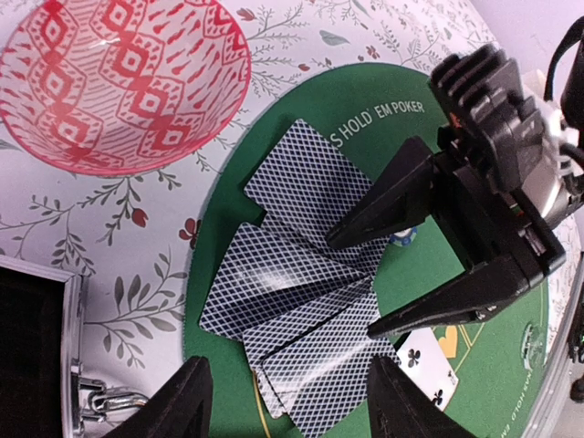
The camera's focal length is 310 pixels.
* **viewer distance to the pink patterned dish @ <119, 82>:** 148 mm
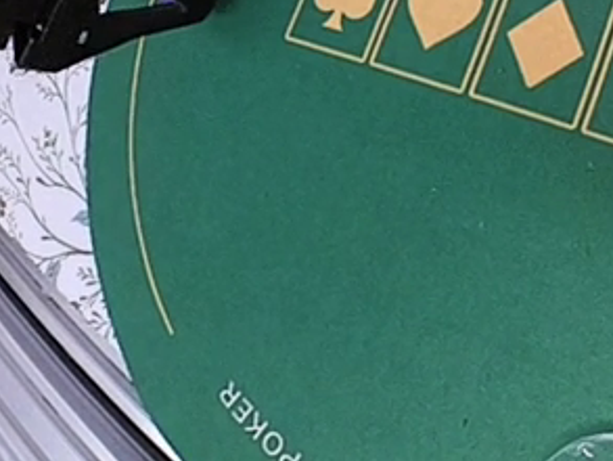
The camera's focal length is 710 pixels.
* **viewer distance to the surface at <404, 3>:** 272 mm
